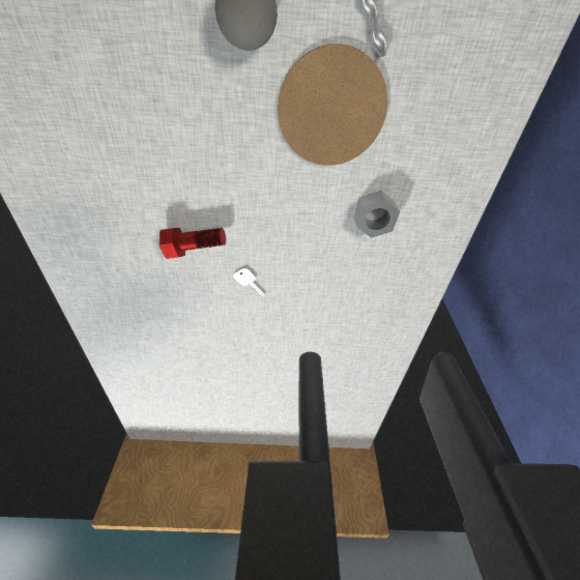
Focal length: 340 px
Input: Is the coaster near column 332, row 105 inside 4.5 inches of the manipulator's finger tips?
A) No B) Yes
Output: A)
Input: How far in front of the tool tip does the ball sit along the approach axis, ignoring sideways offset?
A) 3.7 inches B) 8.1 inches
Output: B)
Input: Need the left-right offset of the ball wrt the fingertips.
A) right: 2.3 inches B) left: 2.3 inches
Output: B)
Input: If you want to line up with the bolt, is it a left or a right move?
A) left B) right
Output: A)
